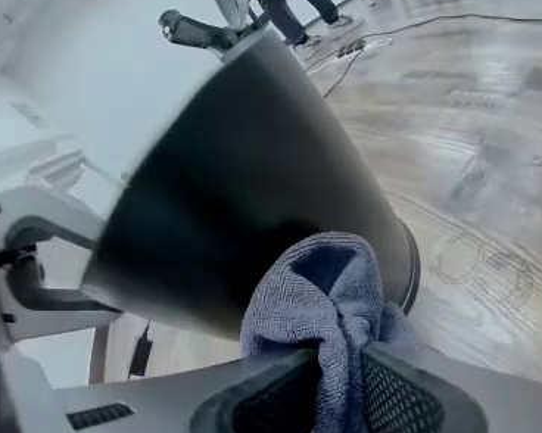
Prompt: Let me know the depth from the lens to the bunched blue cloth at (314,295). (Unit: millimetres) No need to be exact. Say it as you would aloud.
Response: One hundred millimetres.

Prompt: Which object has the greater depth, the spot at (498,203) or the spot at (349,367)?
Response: The spot at (498,203).

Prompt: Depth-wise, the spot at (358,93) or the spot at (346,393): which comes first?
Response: The spot at (346,393).

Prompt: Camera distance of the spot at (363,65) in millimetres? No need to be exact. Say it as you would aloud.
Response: Six hundred sixty-two millimetres.

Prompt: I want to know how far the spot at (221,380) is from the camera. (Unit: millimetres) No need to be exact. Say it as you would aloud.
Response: Sixty-seven millimetres.

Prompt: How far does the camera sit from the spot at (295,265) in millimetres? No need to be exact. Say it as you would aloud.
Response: One hundred four millimetres.

